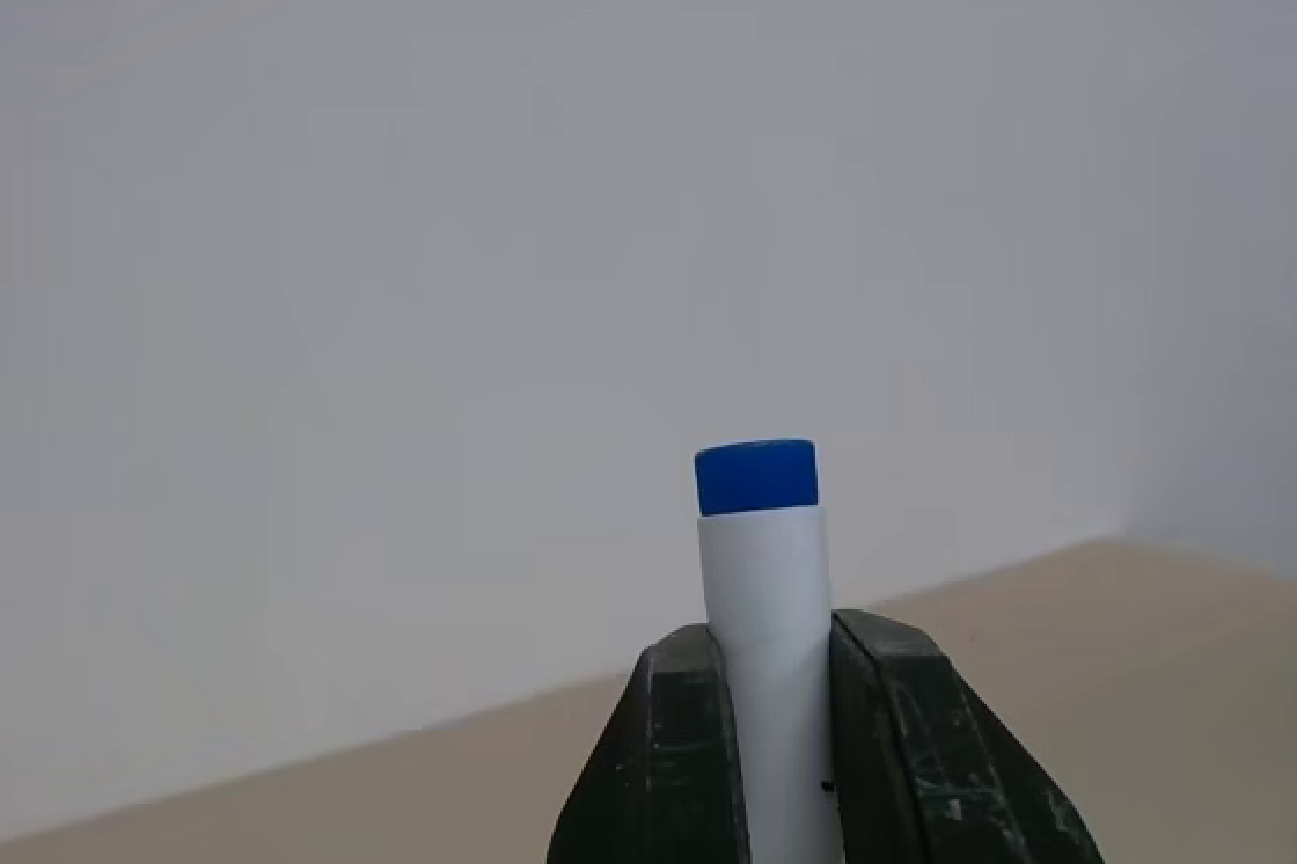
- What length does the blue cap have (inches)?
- 0.5 inches
